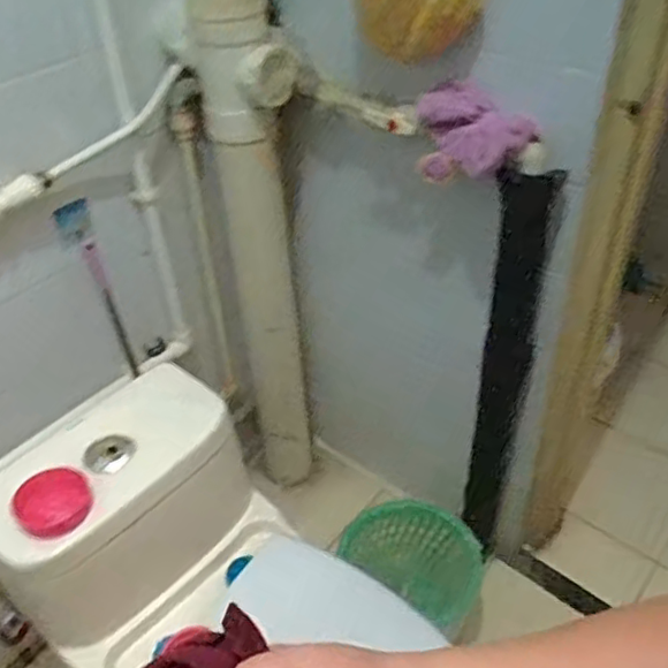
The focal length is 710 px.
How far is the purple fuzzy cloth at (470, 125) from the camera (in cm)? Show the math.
Edges: (420, 127), (538, 128)
Physical size ≈ 15.7 cm
Size in the image = √((538 - 420)² + (128 - 127)²) = 118 px
Distance = focal length · physical size / size in the image = 710 · 15.7 / 118 = 94.5 cm
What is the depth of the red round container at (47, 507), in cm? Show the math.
Edges: (10, 503), (93, 503)
Physical size ≈ 10.5 cm
Size in the image = 93 - 10 = 83 px
Distance = focal length · physical size / size in the image = 710 · 10.5 / 83 = 89.8 cm
